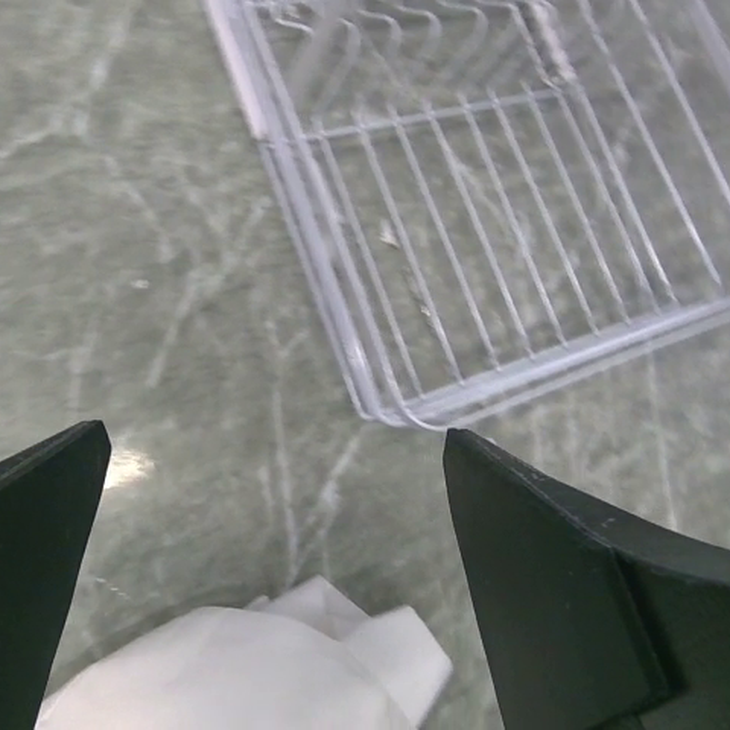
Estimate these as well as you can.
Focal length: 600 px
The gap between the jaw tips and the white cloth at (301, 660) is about 8.0 inches.
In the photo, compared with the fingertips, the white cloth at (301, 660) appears lower.
